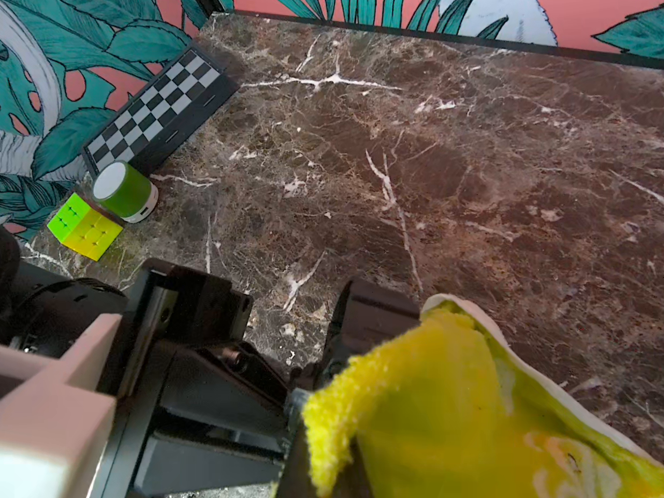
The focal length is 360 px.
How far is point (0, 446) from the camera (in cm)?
6.2
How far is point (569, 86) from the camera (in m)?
0.358
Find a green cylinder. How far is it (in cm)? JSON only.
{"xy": [123, 191], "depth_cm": 46.5}
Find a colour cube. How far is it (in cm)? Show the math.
Pixel: (84, 226)
Endpoints: (69, 248), (96, 211)
Apparent size = sqrt((96 - 69)**2 + (248 - 211)**2) = 46 px
Physical size ~ 5.8 cm
Distance from the camera = focal length * physical size / apparent size = 360 * 5.8 / 46 = 45.4 cm
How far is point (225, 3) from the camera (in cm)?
70.0
